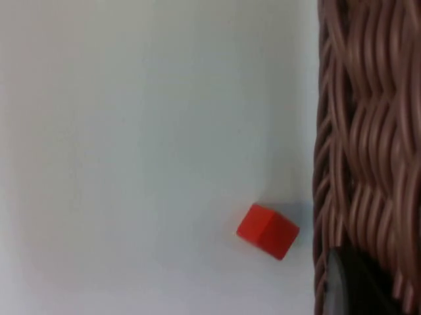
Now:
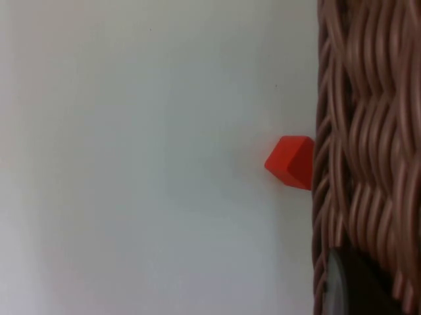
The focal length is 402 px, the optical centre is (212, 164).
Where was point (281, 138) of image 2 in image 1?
[252, 206]
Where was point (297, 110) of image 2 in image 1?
[268, 176]
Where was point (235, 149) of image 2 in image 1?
[207, 219]
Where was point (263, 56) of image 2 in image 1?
[235, 128]
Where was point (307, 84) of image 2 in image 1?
[278, 151]
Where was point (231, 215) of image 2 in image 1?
[204, 284]
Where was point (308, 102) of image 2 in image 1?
[279, 167]
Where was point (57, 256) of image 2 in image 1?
out of view
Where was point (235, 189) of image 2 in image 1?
[207, 259]
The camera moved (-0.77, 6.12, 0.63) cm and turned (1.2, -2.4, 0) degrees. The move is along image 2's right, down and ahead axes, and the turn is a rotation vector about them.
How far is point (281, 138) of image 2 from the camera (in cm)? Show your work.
Match in image 1: (252, 206)
Lens distortion: small
Without the rotation = (252, 206) rotated by (-1.2, 2.4, 0) degrees = (269, 215)
Disparity in y = 215 − 138 = 77 px
Pixels from centre = 215 − 164 = 51 px
Depth = (focal length × move down − pixels from centre × move ahead) / disparity = (402 × 6.12 − 51 × 0.63) / 77 = (2460.24 − 32.13) / 77 = 2428.11 / 77 = 31.5 cm
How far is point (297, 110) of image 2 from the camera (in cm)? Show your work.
Match in image 1: (268, 176)
Lens distortion: small
Without the rotation = (268, 176) rotated by (-1.2, 2.4, 0) degrees = (285, 185)
Disparity in y = 185 − 110 = 75 px
Pixels from centre = 185 − 164 = 21 px
Depth = (focal length × move down − pixels from centre × move ahead) / disparity = (402 × 6.12 − 21 × 0.63) / 75 = (2460.24 − 13.23) / 75 = 2447.01 / 75 = 32.6 cm
